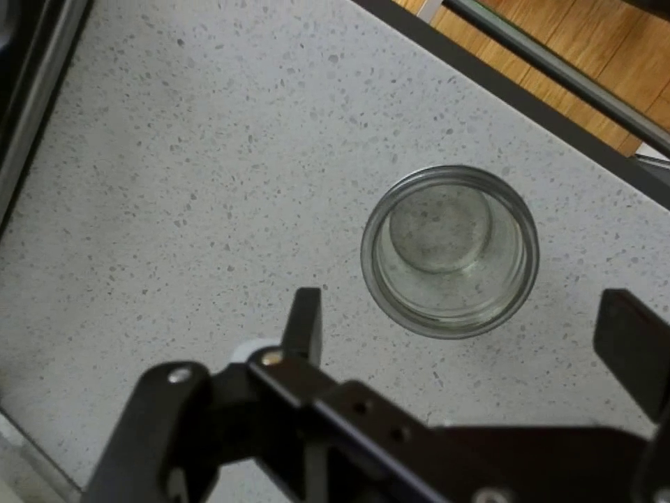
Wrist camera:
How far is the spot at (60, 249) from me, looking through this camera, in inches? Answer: The depth is 13.6 in.
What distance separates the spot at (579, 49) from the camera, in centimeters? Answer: It's roughly 108.7 cm from the lens.
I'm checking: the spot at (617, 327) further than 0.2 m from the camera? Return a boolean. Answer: false
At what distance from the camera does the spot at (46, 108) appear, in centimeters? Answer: It's about 31.8 cm away.
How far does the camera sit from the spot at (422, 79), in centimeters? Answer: Roughly 29.0 cm from the viewpoint.
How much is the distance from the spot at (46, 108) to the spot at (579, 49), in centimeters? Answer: They're about 109.9 cm apart.
